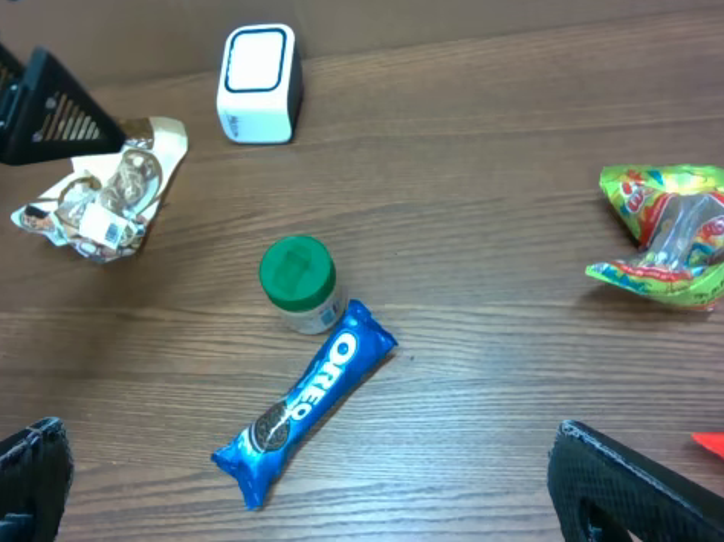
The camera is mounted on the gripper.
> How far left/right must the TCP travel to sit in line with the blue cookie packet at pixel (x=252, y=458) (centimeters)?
4.6 centimeters to the left to line up with the blue cookie packet at pixel (x=252, y=458).
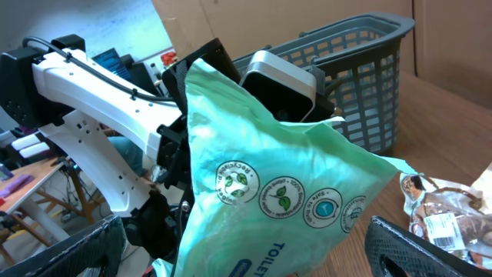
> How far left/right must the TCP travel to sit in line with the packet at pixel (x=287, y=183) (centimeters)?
1.4 centimeters to the right to line up with the packet at pixel (x=287, y=183).
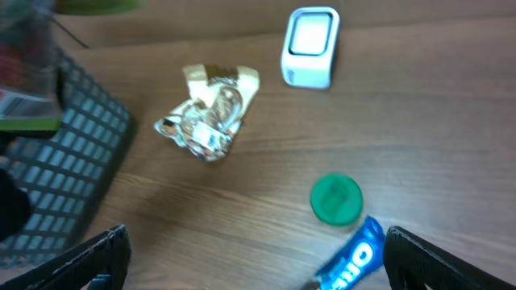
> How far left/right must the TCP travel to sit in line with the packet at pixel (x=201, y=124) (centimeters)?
10.6 centimeters to the left to line up with the packet at pixel (x=201, y=124).
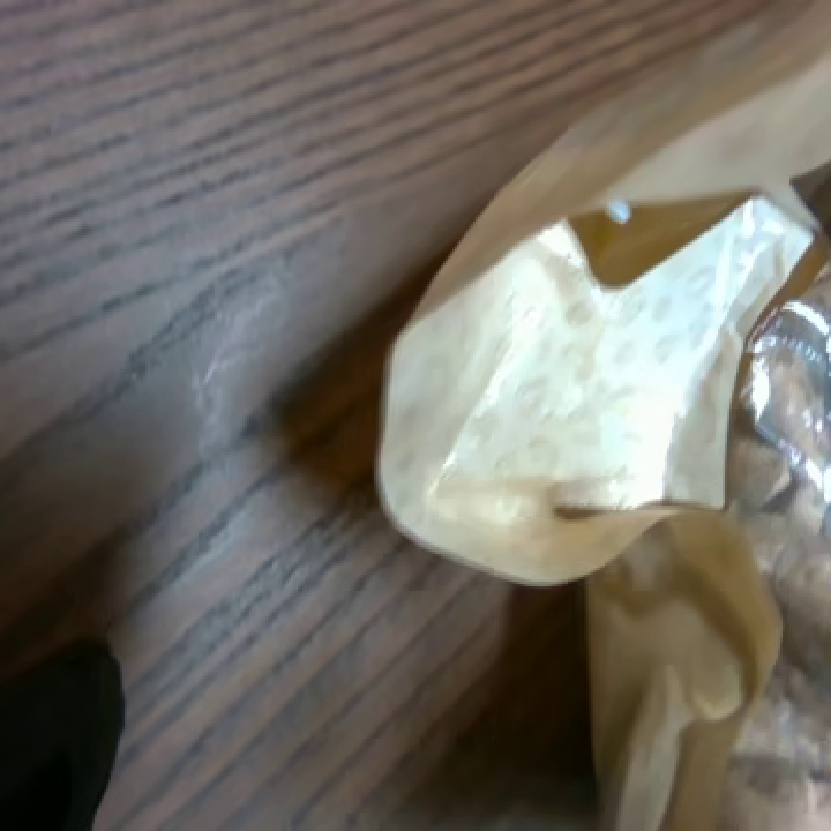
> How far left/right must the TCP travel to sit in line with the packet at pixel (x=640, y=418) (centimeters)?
2.4 centimeters to the right to line up with the packet at pixel (x=640, y=418).
